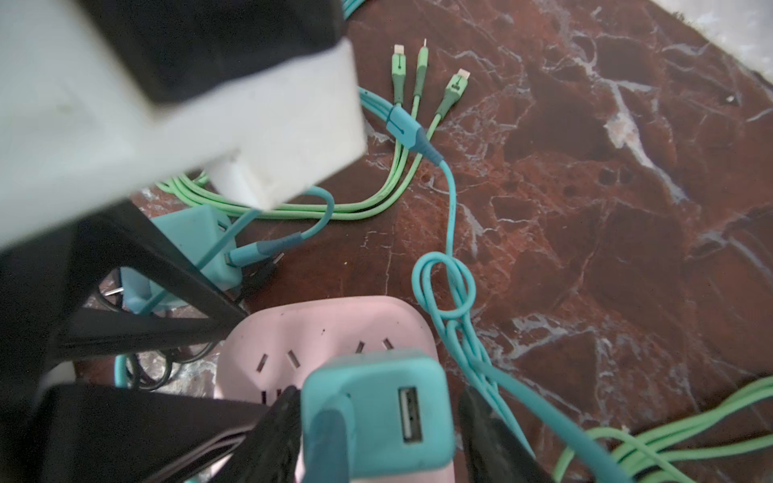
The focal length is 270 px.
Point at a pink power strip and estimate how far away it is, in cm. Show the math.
Pixel: (286, 339)
Edge pixels: (216, 370), (421, 316)
Span in the image = √((421 - 216)² + (370 - 316)²) = 212 px
Actual span ≈ 9.1 cm
Distance = focal length · actual span / span in the image = 270 · 9.1 / 212 = 11.6 cm
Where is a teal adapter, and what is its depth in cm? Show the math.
Pixel: (385, 391)
Edge pixels: (301, 422), (450, 405)
Span in the image = √((450 - 301)² + (422 - 405)²) = 150 px
Actual span ≈ 3.9 cm
Distance = focal length · actual span / span in the image = 270 · 3.9 / 150 = 7.0 cm
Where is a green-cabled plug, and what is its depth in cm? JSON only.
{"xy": [455, 89], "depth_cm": 17.5}
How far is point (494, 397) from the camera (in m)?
0.130
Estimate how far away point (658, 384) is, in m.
0.145
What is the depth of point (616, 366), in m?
0.147
